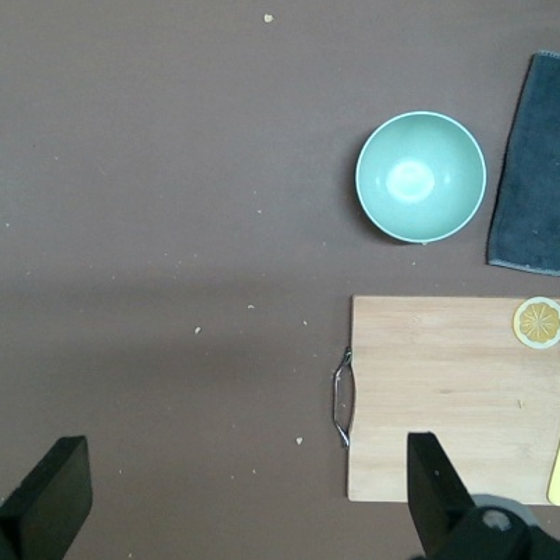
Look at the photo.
Of the left or right border of the picture, which does the green bowl at x=420, y=163 sit away from? Left
Would pulling the cutting board at x=442, y=368 to the right bring it closer to the centre of the photo? No
